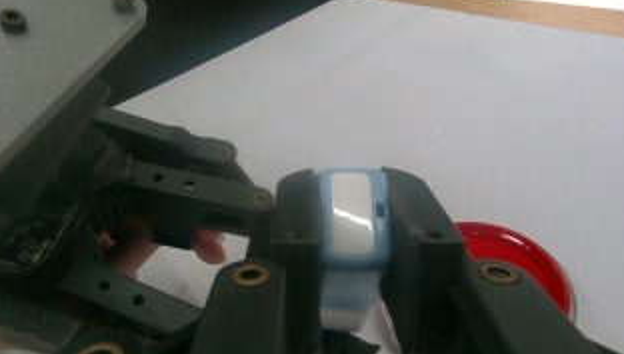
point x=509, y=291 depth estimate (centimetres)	6.6
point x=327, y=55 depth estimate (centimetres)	44.5
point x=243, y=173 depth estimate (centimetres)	15.5
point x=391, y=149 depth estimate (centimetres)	30.3
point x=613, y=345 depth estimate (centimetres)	17.1
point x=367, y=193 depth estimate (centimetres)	9.2
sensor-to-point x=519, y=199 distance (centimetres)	24.1
